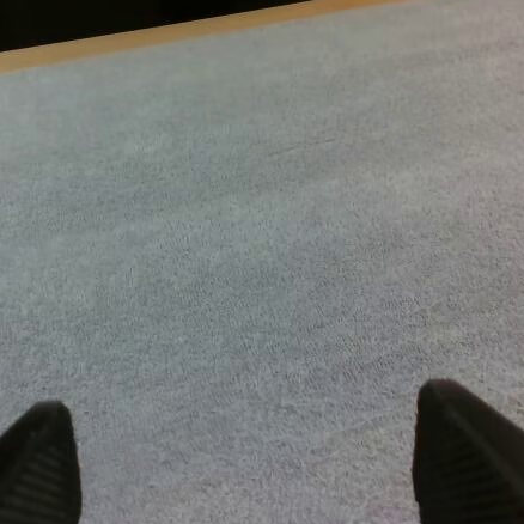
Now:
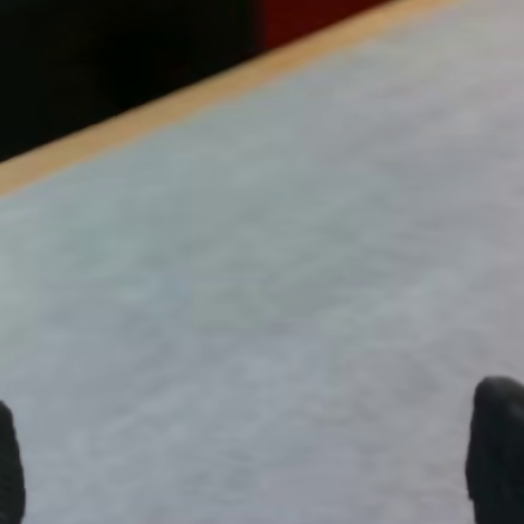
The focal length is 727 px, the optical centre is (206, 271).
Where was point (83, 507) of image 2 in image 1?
[77, 268]
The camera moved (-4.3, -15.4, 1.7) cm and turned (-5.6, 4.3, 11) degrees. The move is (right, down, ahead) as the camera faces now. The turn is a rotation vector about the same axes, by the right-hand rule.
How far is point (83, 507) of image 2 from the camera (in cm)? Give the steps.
Same point in image 1: (77, 268)
Lens distortion: small
Without the rotation = (77, 268) rotated by (5.6, -4.3, -11) degrees = (15, 227)
Disparity in y = 227 - 507 = -280 px
Pixels from centre = 227 - 271 = -44 px
Depth = (focal length * move down - pixels from centre * move ahead) / disparity = (727 * (-15.4) - (-44) * 1.7) / (-280) = (-11195.8 - (-74.8)) / (-280) = -11121 / (-280) = 39.7 cm
